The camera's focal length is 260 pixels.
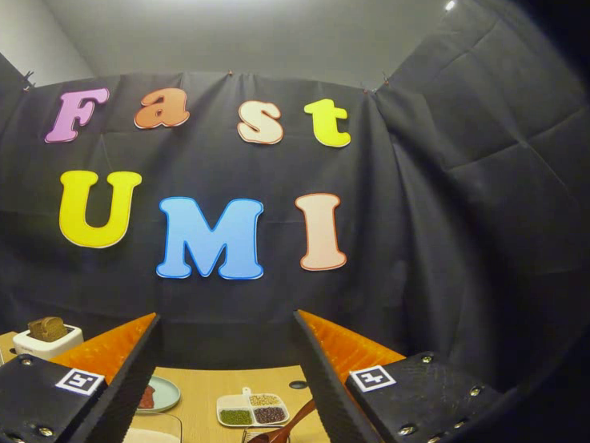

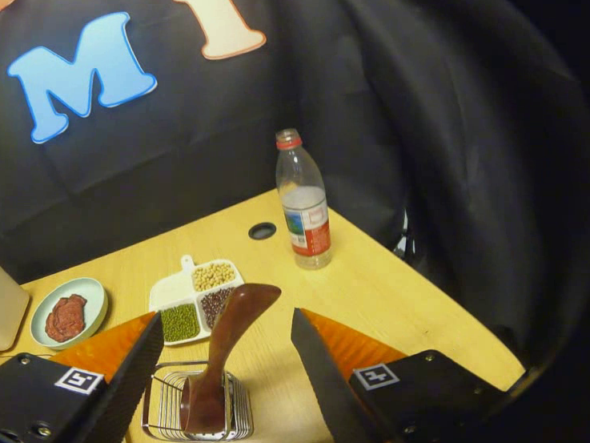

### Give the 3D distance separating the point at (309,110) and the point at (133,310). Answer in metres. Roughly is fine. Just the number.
0.63

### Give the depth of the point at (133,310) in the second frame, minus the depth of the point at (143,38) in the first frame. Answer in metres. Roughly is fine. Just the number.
-0.97

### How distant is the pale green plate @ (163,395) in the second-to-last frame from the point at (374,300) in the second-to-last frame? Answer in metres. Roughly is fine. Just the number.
0.74

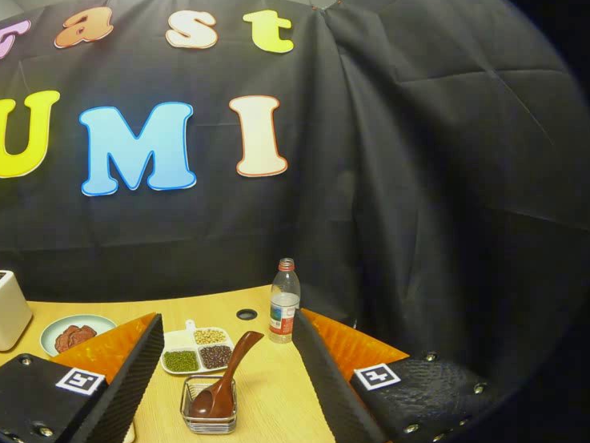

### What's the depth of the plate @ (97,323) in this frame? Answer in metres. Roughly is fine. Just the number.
0.43

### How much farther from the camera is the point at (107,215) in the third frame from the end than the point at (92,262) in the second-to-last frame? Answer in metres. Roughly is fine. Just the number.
0.21

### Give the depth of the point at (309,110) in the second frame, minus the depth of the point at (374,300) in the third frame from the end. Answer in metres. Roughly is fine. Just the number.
-0.26

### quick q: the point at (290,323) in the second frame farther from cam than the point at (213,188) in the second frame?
No.

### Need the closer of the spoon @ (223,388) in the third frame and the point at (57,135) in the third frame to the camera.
spoon @ (223,388) in the third frame

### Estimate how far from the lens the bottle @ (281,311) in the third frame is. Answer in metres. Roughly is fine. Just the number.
0.48

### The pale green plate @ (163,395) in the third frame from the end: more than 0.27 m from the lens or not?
Yes.

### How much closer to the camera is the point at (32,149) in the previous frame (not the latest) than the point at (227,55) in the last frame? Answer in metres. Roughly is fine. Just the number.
0.34

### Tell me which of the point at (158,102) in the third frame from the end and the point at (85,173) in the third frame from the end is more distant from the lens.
point at (158,102) in the third frame from the end

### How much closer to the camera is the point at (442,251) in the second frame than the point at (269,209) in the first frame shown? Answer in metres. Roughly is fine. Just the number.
0.31

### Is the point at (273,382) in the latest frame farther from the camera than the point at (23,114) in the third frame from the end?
No.

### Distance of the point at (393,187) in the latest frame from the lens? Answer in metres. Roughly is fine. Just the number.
0.75

